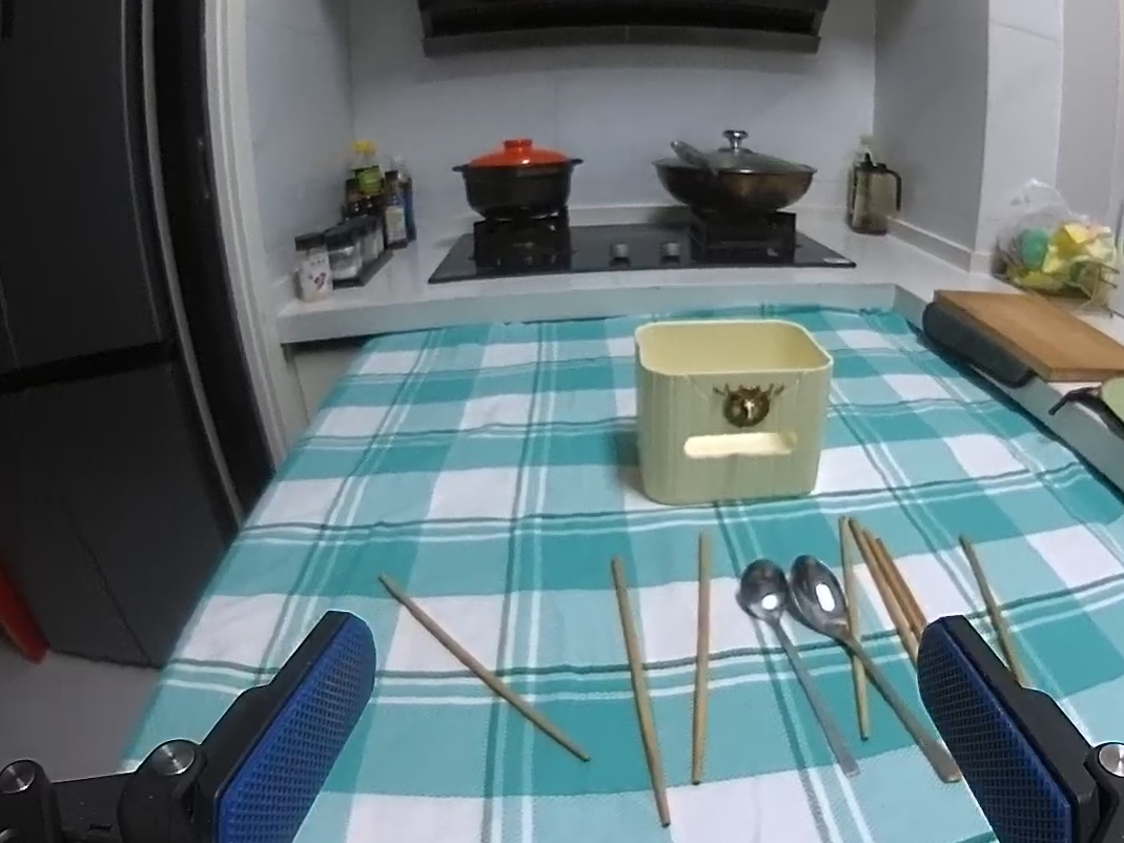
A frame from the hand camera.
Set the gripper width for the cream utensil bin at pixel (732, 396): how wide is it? 16.0 centimeters
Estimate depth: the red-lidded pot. 109.7 centimeters
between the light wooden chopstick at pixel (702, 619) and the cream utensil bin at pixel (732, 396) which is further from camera The cream utensil bin
